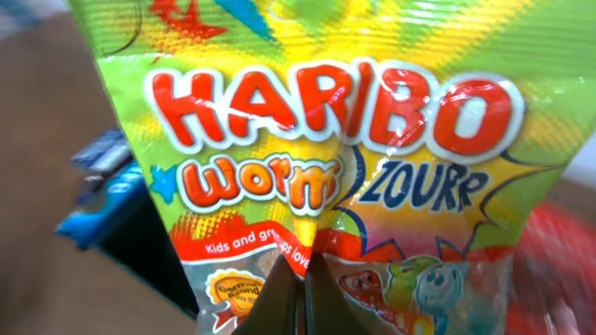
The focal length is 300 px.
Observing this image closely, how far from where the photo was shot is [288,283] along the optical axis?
0.240 ft

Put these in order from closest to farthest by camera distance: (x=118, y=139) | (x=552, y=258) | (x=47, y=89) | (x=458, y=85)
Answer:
(x=458, y=85)
(x=552, y=258)
(x=118, y=139)
(x=47, y=89)

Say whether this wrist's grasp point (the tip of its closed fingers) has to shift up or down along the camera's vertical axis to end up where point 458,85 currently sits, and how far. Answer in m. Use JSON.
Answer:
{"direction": "up", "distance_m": 0.056}

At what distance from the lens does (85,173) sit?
17.06 inches

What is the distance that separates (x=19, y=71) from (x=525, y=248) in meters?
0.89

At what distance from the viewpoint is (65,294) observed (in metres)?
0.33

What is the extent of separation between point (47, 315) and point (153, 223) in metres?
0.14

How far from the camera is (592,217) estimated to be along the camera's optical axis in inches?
14.79

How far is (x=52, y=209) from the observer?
0.40m

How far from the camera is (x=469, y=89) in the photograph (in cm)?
7.7

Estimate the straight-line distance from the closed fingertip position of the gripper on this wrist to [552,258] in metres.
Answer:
0.35

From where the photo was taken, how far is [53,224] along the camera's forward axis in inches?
15.11

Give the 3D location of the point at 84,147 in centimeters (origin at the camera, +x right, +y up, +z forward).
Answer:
(-32.8, 2.9, 46.6)

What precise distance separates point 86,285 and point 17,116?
37.1 centimetres

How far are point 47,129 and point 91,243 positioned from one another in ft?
0.90

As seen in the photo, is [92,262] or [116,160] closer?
[92,262]

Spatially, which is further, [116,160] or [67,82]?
[67,82]

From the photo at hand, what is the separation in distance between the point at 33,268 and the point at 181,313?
0.19 metres

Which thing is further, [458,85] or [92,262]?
[92,262]

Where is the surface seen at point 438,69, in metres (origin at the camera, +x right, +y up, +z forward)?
(0.037, 0.025, 0.077)

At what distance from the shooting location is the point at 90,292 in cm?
33.2

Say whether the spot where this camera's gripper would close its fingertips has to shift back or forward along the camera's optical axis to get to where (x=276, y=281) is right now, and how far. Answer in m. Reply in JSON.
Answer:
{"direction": "back", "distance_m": 0.022}

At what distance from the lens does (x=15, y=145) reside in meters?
0.47

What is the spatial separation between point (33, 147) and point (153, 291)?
334 mm

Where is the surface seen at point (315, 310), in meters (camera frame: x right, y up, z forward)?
(0.004, -0.029, 0.061)

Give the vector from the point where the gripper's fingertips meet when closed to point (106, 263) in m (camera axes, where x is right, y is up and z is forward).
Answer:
(-0.221, -0.080, 0.257)

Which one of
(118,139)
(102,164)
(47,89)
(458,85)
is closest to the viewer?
(458,85)
